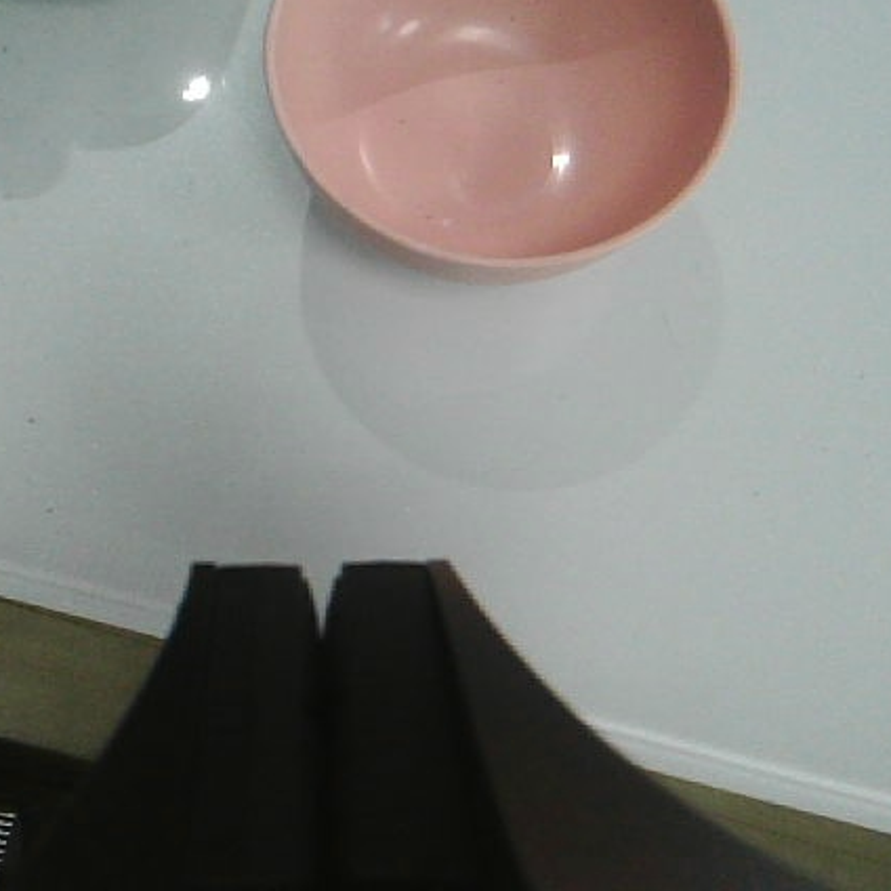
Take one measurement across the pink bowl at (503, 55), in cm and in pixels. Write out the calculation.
Actual size: about 13.1 cm
Edges: (270, 78), (732, 78)
Apparent size = 732 - 270 = 462 px
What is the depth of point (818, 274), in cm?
34.1
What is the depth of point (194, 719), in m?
0.092
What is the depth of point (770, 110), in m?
0.360
